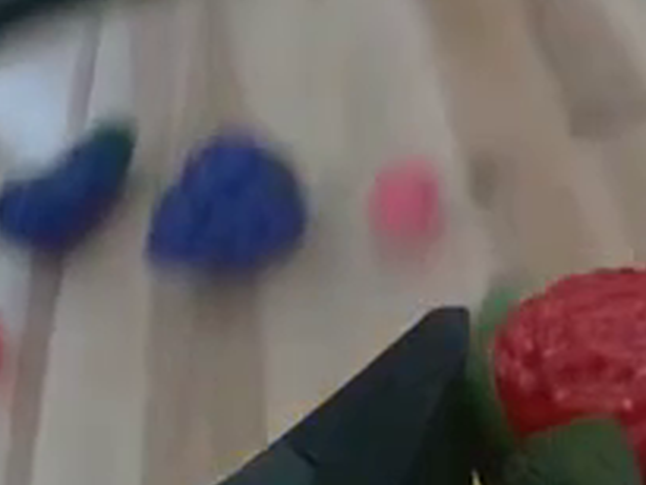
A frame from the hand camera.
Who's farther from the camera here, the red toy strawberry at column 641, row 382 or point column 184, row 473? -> Point column 184, row 473 is the more distant one.
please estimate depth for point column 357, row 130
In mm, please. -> Somewhere near 444 mm.
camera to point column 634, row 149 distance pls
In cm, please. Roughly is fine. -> Somewhere near 36 cm.
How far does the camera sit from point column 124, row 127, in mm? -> It's about 487 mm away.
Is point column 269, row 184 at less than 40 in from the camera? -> yes
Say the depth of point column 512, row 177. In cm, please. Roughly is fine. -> That's 38 cm.
